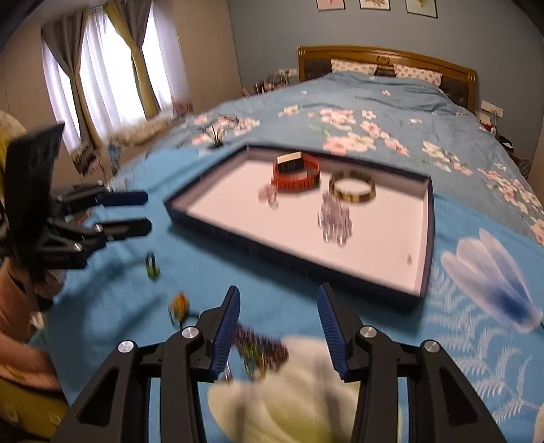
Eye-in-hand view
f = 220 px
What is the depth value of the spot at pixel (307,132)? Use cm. 56.9 centimetres
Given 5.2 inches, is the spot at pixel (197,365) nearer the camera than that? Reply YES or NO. YES
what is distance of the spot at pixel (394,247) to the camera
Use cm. 19.6 centimetres
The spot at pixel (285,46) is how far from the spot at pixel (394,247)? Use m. 2.678 metres
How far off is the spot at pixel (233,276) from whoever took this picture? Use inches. 7.8 inches
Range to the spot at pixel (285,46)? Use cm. 194.6 centimetres
